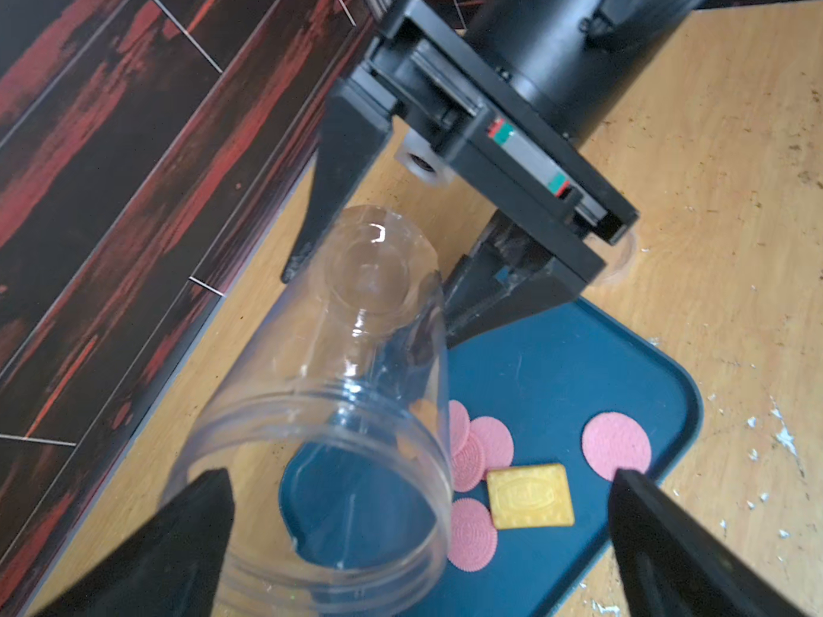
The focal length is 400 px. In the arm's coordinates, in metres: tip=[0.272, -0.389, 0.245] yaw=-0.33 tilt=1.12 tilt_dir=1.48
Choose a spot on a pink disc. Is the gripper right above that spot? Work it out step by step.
Pink disc: at (614, 440)
Spot straight below the gripper: (559, 532)
Offset right in the picture ≈ 0.046 m
Offset up in the picture ≈ 0.050 m
Picture right, in the arm's axes = (cos(yaw), sin(yaw)) = (cos(-0.33), sin(-0.33)) = (0.946, -0.324)
Picture up, in the arm's axes = (-sin(yaw), cos(yaw)) = (0.324, 0.946)
Move = offset right × picture right + offset up × picture up = 0.046 × (0.946, -0.324) + 0.050 × (0.324, 0.946) = (0.060, 0.032) m
New position = tip + move = (0.272, -0.389) + (0.060, 0.032) = (0.332, -0.357) m
Length of the move = √(0.060² + 0.032²) = 0.068 m
Lined up (within 0.02 m)? 0.068 ≥ 0.02, so no
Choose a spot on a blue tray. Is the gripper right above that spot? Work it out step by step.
Blue tray: at (562, 366)
Spot straight below the gripper: (559, 532)
Offset right in the picture ≈ 0.024 m
Offset up in the picture ≈ 0.102 m
Picture right, in the arm's axes = (cos(yaw), sin(yaw)) = (cos(-0.33), sin(-0.33)) = (0.946, -0.324)
Picture up, in the arm's axes = (-sin(yaw), cos(yaw)) = (0.324, 0.946)
Move = offset right × picture right + offset up × picture up = 0.024 × (0.946, -0.324) + 0.102 × (0.324, 0.946) = (0.056, 0.089) m
New position = tip + move = (0.272, -0.389) + (0.056, 0.089) = (0.328, -0.300) m
Length of the move = √(0.056² + 0.089²) = 0.105 m
Lined up (within 0.02 m)? 0.105 ≥ 0.02, so no
